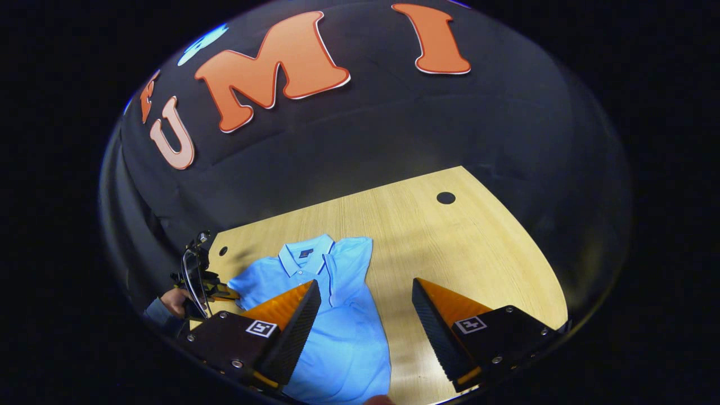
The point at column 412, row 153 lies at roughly 48.7 centimeters from the camera.
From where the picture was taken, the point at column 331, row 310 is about 29.9 centimeters away.
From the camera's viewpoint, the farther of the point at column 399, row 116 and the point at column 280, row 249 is the point at column 280, row 249.
